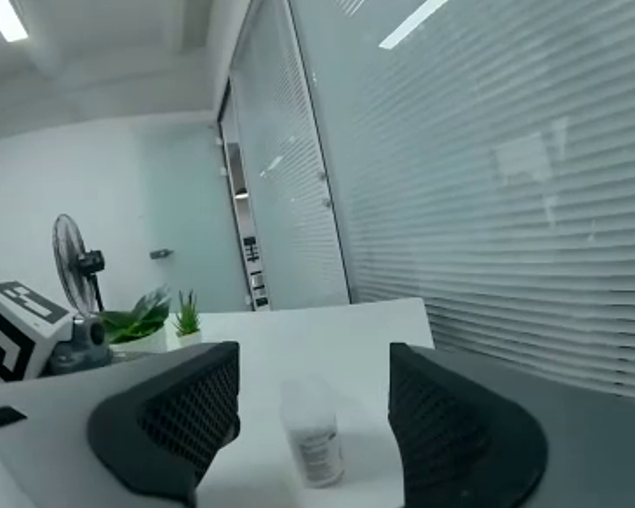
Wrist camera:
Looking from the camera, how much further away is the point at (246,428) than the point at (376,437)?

4.1 centimeters

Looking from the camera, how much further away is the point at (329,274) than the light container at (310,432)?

79.1 centimeters

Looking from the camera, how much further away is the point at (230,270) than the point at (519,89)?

229.9 centimeters

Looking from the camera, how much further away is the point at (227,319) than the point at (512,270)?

31.0 centimeters

